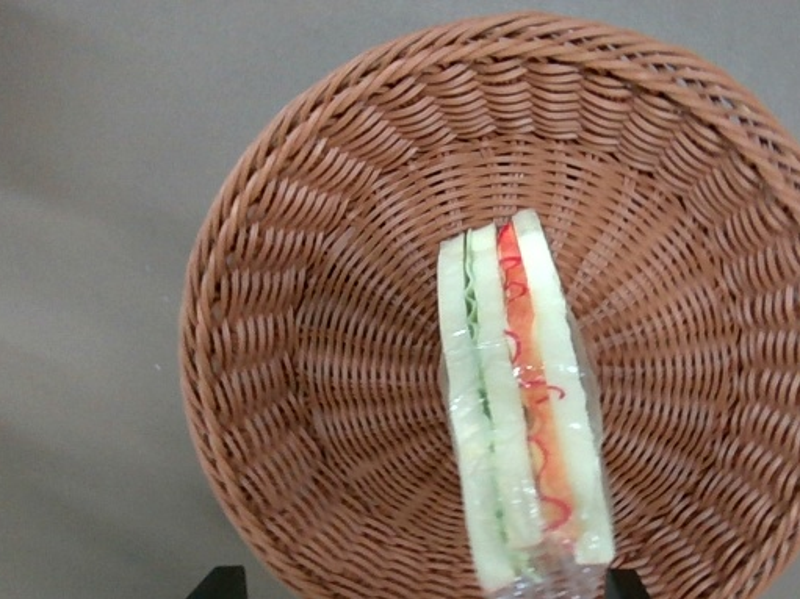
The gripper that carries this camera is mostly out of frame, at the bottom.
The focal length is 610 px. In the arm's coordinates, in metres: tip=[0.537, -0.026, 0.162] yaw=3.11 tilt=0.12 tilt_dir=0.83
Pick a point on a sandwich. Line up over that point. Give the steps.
Sandwich: at (522, 413)
Where the gripper would land: (474, 404)
Offset right in the image ≈ 0.024 m
Offset up in the image ≈ 0.027 m
Image right, in the arm's axes = (cos(yaw), sin(yaw)) = (cos(3.11), sin(3.11)) = (-1.000, 0.032)
Image up, in the arm's axes = (-sin(yaw), cos(yaw)) = (-0.032, -1.000)
Move = offset right × image right + offset up × image up = 0.024 × (-1.000, 0.032) + 0.027 × (-0.032, -1.000) = (-0.025, -0.026) m
New position = tip + move = (0.537, -0.026) + (-0.025, -0.026) = (0.512, -0.052) m
Distance to move = √((-0.025)² + (-0.026)²) = 0.036 m
Already lined up (within 0.02 m)? 0.036 ≥ 0.02, so no
